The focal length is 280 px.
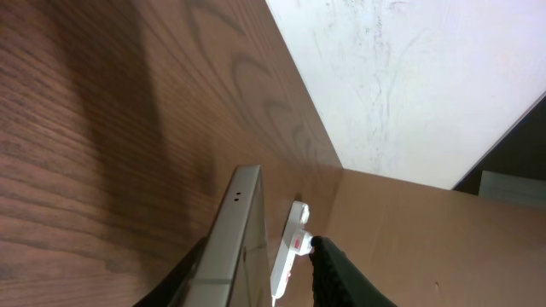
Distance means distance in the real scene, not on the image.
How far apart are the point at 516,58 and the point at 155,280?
1.605 ft

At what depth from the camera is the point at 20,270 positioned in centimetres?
17.6

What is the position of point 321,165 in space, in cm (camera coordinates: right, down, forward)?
(13.0, 3.1, 78.8)

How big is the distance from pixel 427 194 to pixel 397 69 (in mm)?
637

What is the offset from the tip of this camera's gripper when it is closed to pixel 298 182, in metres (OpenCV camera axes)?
(0.053, 0.031, 0.544)

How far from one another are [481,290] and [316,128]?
2.192ft

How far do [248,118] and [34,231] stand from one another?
263 millimetres

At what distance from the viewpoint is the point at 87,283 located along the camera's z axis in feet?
0.719

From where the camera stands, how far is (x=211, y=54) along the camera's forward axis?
295mm

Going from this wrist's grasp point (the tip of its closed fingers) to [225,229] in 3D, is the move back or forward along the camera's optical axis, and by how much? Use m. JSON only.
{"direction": "back", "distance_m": 0.025}

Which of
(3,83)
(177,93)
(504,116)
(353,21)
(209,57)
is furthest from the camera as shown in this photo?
(504,116)

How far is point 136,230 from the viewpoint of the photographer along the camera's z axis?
254mm

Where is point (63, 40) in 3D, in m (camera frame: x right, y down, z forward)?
(-0.133, -0.071, 0.172)

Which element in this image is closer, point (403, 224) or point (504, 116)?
point (504, 116)

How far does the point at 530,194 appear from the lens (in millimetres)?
810

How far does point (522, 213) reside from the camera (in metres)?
0.802

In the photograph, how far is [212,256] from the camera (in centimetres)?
6.5

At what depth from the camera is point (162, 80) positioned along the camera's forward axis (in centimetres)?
24.5

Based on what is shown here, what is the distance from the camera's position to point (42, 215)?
0.181 meters

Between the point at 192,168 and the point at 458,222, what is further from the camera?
the point at 458,222

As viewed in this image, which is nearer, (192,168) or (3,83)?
(3,83)

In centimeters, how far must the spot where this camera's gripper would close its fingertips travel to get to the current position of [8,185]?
17.1

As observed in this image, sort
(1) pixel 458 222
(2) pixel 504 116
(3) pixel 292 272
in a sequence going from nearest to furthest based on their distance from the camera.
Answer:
1. (2) pixel 504 116
2. (3) pixel 292 272
3. (1) pixel 458 222

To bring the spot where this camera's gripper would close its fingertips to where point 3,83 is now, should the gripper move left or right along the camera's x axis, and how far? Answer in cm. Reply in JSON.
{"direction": "left", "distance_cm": 14.9}

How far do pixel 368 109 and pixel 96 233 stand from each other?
518 millimetres

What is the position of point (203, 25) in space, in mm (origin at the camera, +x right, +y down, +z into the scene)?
(-72, -129, 276)

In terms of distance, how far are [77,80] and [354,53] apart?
14.41 inches
